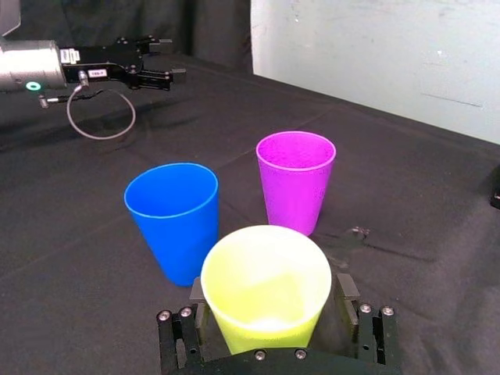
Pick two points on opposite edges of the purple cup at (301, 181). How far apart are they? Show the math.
True span ≈ 5.5 cm
Opposite edges: (260, 169), (326, 189)
Apparent span = sqrt((326 - 260)^2 + (189 - 169)^2) = 69 px
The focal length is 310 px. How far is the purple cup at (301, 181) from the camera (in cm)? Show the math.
Depth = focal length * true span / apparent span = 310 * 5.5 / 69 = 24.7 cm
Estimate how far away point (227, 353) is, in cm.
20.1
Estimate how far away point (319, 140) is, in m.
0.27
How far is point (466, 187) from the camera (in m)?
0.33
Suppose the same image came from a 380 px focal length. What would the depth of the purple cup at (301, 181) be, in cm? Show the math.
Depth = focal length * true span / apparent span = 380 * 5.5 / 69 = 30.3 cm
